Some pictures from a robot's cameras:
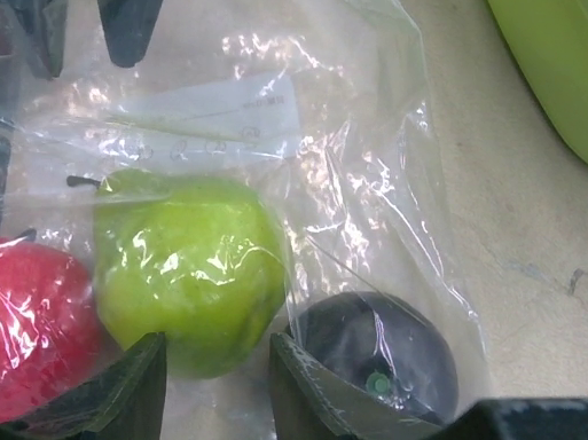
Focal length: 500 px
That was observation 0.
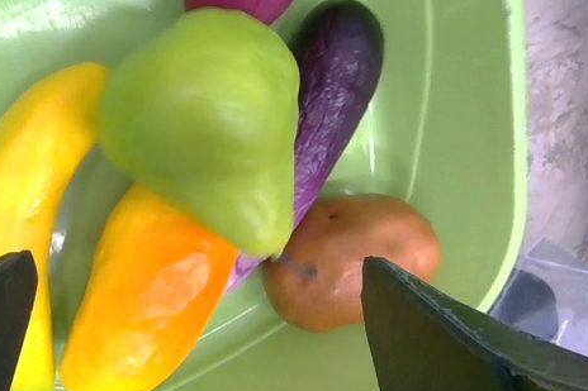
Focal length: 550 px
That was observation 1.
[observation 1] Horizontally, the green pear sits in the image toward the left.
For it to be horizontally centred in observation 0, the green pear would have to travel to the right.
